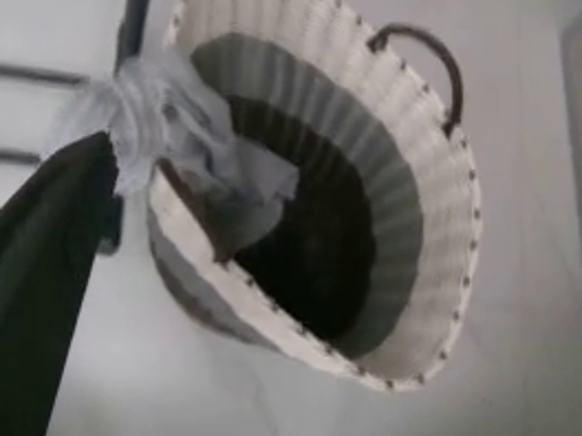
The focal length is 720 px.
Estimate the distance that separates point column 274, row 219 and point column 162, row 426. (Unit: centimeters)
36.0 centimeters
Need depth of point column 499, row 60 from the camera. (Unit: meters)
1.435 meters
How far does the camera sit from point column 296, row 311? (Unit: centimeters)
112.1 centimeters
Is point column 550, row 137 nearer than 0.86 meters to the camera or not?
nope
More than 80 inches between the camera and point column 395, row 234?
nope
